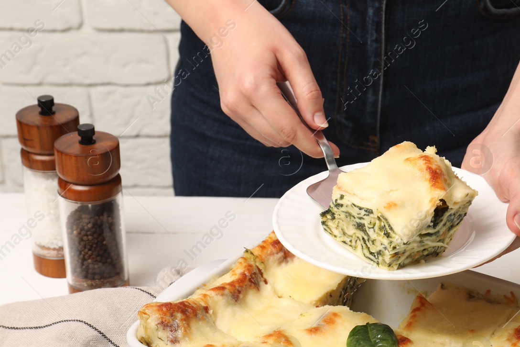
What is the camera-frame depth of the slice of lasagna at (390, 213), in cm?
122.7
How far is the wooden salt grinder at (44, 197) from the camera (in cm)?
138.4
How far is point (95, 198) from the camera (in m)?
1.342
